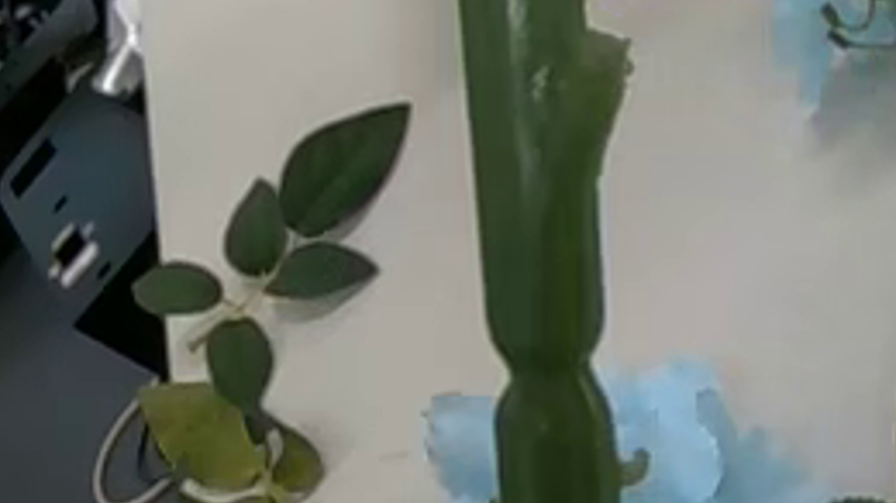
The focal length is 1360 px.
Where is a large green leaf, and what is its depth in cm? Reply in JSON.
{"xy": [325, 177], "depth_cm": 60.6}
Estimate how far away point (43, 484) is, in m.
2.076
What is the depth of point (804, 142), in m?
0.468
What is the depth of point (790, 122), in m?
0.476
